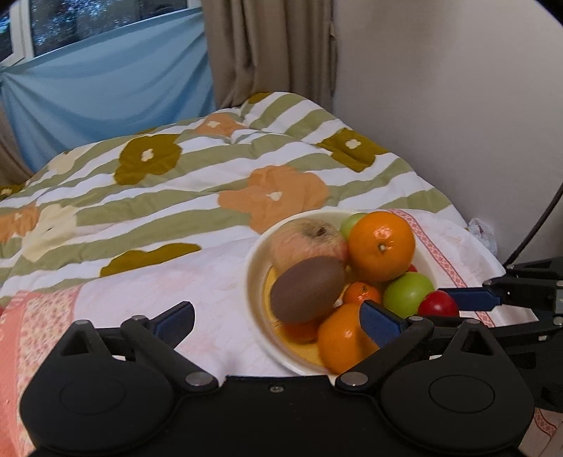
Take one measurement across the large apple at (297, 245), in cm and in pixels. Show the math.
Physical size ≈ 6.8 cm
Endpoints: (269, 251), (342, 236)
Size in the image = √((342 - 269)² + (251 - 236)²) = 75 px
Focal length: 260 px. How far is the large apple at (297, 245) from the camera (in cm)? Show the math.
Depth = focal length × physical size / size in the image = 260 × 6.8 / 75 = 23.6 cm
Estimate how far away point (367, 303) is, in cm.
13.6
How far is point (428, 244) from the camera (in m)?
0.308
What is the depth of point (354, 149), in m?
0.801
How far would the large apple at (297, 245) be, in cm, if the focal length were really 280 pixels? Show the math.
Depth = focal length × physical size / size in the image = 280 × 6.8 / 75 = 25.4 cm
